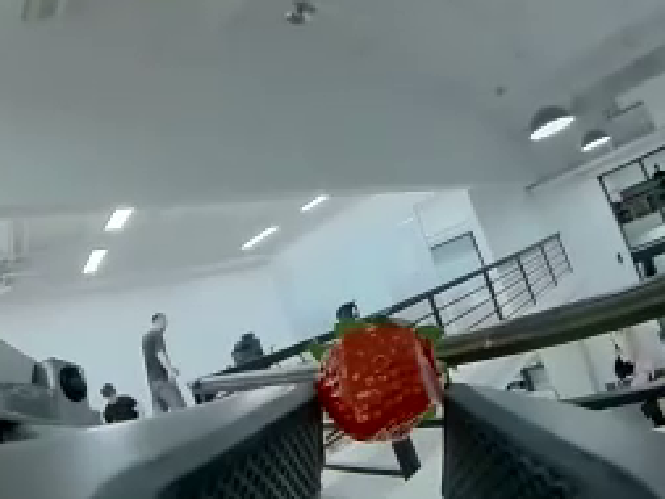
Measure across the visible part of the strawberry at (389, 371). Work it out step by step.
Actual size ≈ 3.1 cm
Endpoints: (356, 439), (411, 328)
Apparent size = √((411 − 356)² + (439 − 328)²) = 124 px
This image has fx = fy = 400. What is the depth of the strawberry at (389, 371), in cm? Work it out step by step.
Depth = focal length × actual size ÷ apparent size = 400 × 3.1 ÷ 124 = 10.0 cm
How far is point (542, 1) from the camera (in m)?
4.085
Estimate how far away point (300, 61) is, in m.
3.597
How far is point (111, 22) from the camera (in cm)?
244.4
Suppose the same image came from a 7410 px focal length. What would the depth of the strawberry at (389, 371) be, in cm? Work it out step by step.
Depth = focal length × actual size ÷ apparent size = 7410 × 3.1 ÷ 124 = 185.2 cm
